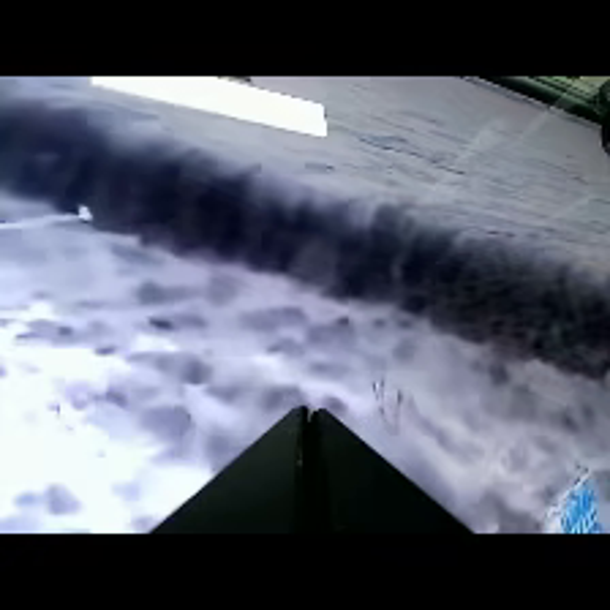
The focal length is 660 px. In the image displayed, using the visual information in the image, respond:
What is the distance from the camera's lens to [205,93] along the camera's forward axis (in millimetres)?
719
